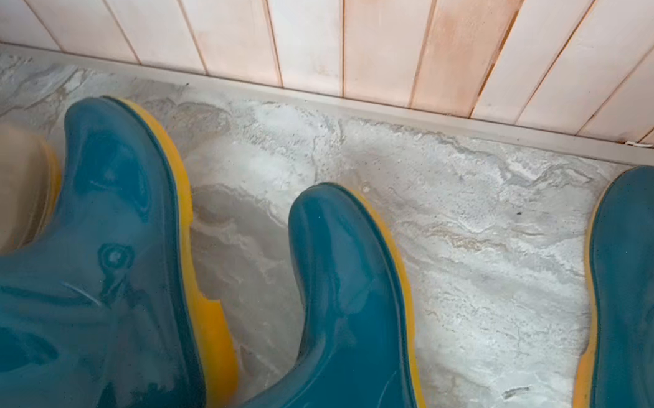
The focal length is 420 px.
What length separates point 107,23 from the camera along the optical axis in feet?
1.398

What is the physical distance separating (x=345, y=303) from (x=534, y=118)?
0.270 m

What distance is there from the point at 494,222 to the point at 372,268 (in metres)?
0.152

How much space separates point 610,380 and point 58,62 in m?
0.550

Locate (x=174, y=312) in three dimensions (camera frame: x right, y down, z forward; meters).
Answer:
(-0.096, 0.066, 0.290)

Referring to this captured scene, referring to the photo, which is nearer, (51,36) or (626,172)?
(626,172)

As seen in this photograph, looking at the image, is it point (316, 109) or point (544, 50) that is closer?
point (544, 50)

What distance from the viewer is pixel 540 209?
14.52 inches

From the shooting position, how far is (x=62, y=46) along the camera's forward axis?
1.541 feet

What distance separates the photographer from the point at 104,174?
0.316m

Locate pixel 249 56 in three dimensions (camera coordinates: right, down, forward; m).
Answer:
(-0.070, -0.130, 0.416)

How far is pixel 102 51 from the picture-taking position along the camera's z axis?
18.22 inches

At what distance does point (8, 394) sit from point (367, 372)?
7.11 inches

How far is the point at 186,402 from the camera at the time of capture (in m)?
0.277

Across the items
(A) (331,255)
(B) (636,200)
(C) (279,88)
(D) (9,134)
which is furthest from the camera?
(C) (279,88)

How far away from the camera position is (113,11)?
412 mm

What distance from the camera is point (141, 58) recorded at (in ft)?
1.494

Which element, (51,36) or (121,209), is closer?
(121,209)

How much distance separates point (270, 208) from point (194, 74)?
0.531 ft

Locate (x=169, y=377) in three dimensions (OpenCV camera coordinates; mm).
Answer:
(-94, 101, 275)

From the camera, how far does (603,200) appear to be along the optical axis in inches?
13.71

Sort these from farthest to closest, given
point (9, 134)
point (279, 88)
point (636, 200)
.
point (279, 88) > point (9, 134) > point (636, 200)

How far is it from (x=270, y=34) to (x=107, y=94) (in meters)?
0.167
